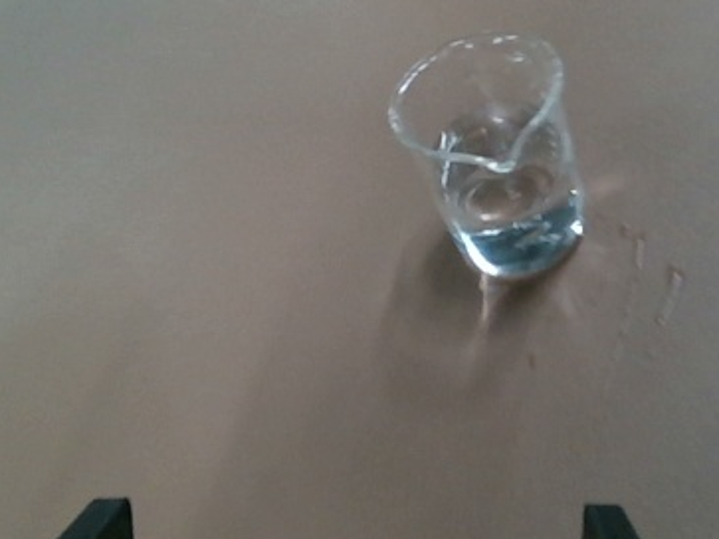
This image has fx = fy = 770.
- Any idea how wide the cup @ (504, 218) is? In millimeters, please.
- About 51 millimetres
